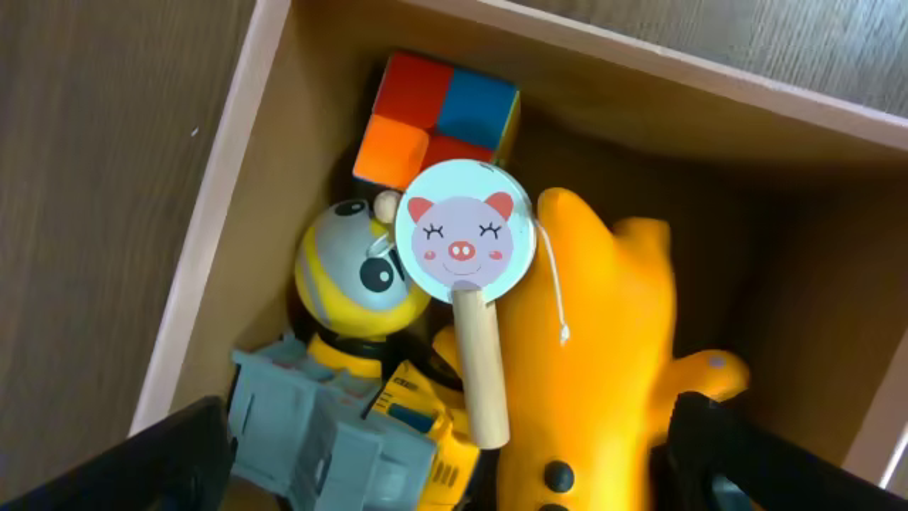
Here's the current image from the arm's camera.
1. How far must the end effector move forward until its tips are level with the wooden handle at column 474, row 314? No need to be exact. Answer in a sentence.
In the pointing direction, the distance still to close between the jaws and the wooden handle is 6 centimetres.
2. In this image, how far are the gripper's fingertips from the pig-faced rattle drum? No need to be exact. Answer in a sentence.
The Euclidean distance from the gripper fingertips to the pig-faced rattle drum is 7 centimetres.
